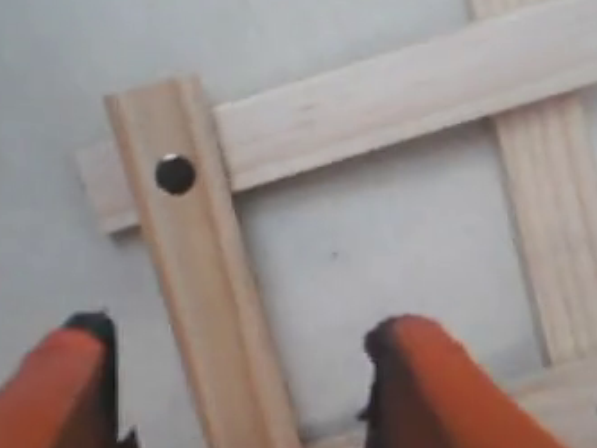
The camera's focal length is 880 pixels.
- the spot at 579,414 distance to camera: 192 mm.
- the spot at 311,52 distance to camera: 175 mm.
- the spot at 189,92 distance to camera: 154 mm.
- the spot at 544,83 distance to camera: 166 mm.
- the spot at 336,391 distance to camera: 193 mm.
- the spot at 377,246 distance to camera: 187 mm.
